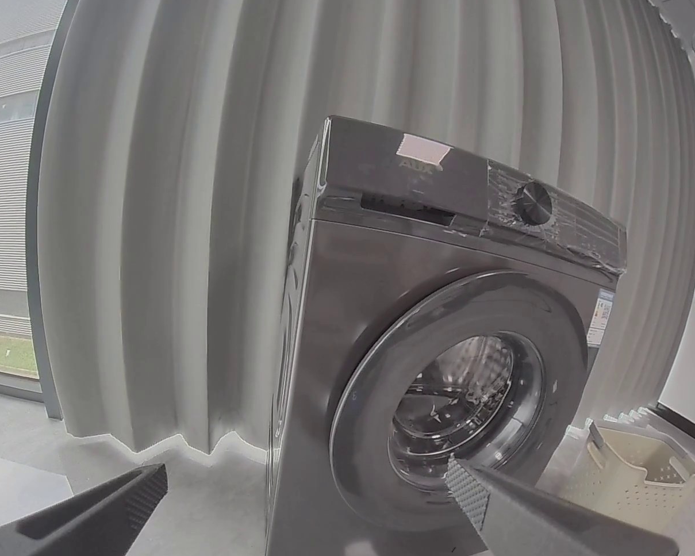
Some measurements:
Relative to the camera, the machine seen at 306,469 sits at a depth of 39 centimeters.
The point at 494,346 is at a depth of 48 centimeters.
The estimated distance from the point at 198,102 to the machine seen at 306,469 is 80 centimeters.
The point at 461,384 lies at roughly 50 centimeters from the camera.
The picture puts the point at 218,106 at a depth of 60 centimeters.
